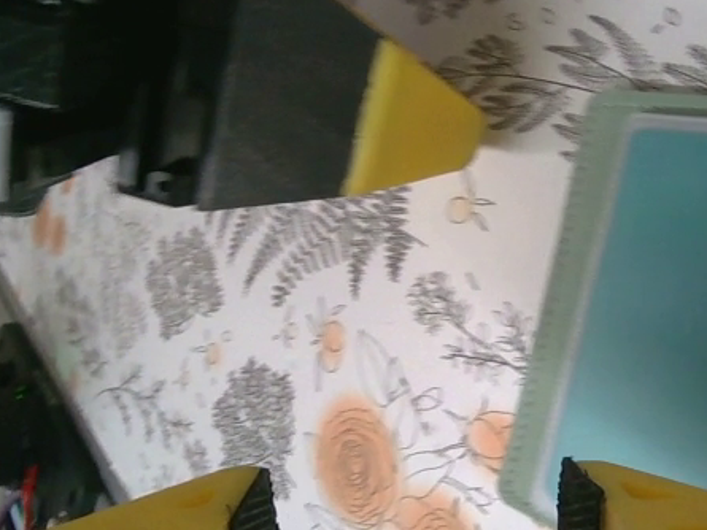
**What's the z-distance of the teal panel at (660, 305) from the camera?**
12.4 centimeters.

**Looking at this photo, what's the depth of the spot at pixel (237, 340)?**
26.3 centimeters.

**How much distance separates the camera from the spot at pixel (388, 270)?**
20.0 centimeters.

